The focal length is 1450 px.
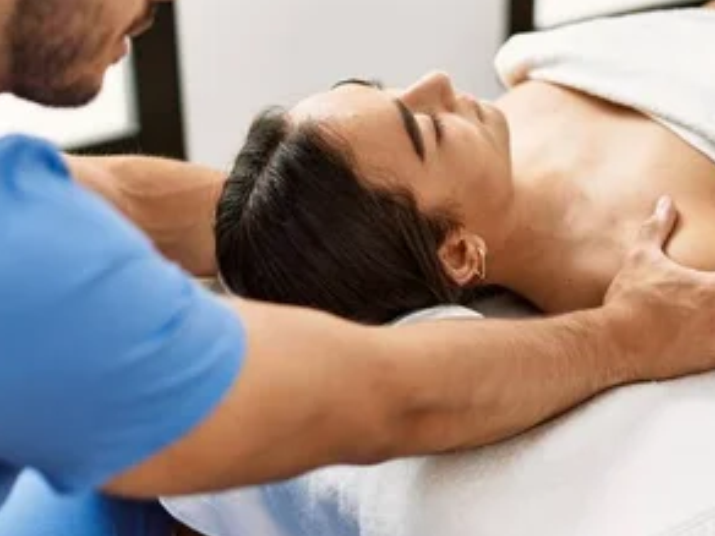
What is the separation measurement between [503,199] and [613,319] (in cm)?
23

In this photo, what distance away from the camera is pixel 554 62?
5.64 feet

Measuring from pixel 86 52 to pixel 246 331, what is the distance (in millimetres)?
226

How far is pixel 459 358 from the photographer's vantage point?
3.55 feet

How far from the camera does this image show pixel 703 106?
156cm

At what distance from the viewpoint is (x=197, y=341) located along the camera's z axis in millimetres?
854

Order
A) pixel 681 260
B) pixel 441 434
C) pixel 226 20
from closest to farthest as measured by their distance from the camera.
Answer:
pixel 441 434 → pixel 681 260 → pixel 226 20

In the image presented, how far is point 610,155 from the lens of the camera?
155cm

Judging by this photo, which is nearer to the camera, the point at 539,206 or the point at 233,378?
the point at 233,378

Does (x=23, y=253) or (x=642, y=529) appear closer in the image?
(x=23, y=253)

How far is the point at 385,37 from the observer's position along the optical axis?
7.42 feet

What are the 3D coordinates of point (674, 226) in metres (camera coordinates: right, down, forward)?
(0.31, -0.04, 1.38)

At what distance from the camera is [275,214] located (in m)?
1.33

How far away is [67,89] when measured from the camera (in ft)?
3.28

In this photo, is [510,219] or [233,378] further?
[510,219]

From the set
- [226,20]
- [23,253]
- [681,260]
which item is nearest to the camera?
[23,253]

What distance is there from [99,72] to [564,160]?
2.21 ft

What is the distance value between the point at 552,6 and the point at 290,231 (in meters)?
1.49

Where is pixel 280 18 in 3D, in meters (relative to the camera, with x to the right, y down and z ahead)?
(-0.11, -0.36, 2.13)

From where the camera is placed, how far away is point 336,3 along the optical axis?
218 centimetres

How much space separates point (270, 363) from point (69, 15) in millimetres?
260

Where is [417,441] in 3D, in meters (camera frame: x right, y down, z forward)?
(0.04, 0.13, 1.05)

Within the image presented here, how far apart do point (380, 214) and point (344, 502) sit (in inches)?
10.6
